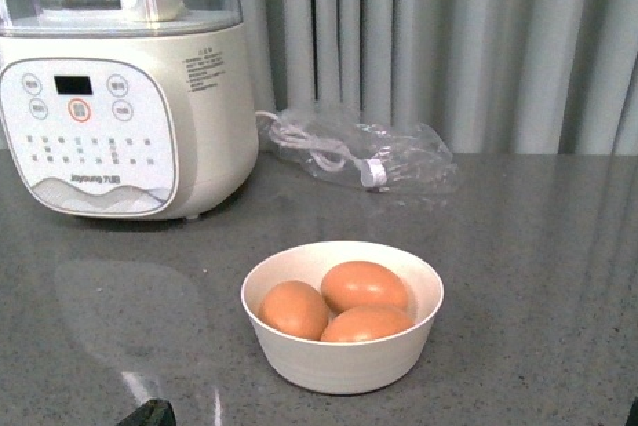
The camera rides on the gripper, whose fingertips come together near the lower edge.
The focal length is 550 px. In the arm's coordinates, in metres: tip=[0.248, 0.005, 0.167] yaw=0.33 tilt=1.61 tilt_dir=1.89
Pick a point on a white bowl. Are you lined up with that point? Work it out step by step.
White bowl: pixel (345, 363)
Where the gripper would land if lowered straight down: below the picture
Offset right in the picture ≈ -0.009 m
Offset up in the picture ≈ 0.158 m
Picture right, in the arm's axes = (cos(yaw), sin(yaw)) = (cos(0.33), sin(0.33)) = (0.946, 0.324)
Picture up, in the arm's axes = (-sin(yaw), cos(yaw)) = (-0.324, 0.946)
Move = offset right × picture right + offset up × picture up = -0.009 × (0.946, 0.324) + 0.158 × (-0.324, 0.946) = (-0.060, 0.147) m
New position = tip + move = (0.248, 0.005) + (-0.060, 0.147) = (0.188, 0.152) m
Length of the move = √((-0.060)² + 0.147²) = 0.159 m
Lined up (within 0.02 m)? 0.159 ≥ 0.02, so no
